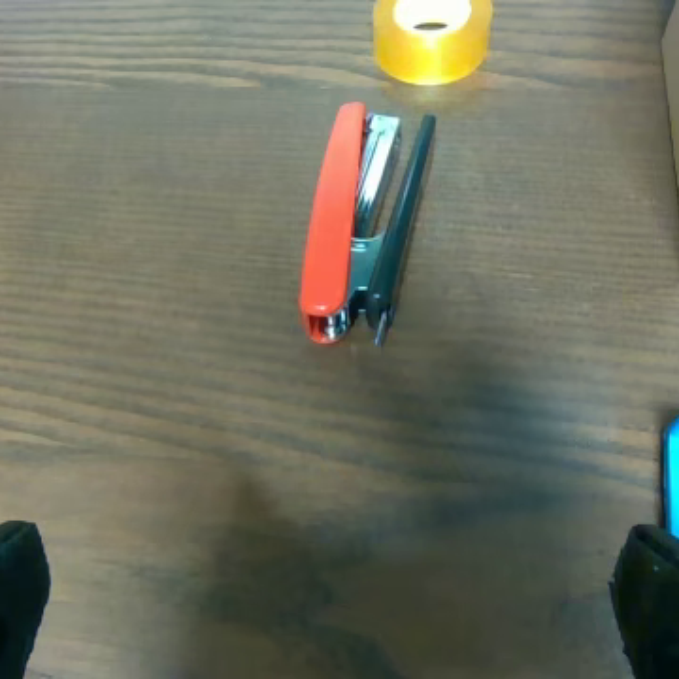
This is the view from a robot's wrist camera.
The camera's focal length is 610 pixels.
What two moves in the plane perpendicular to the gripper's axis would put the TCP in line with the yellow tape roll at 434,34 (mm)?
46 mm right, 75 mm up.
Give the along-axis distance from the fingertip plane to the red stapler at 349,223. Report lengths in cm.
13.2 cm.
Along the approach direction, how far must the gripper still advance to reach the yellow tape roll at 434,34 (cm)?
21.6 cm.
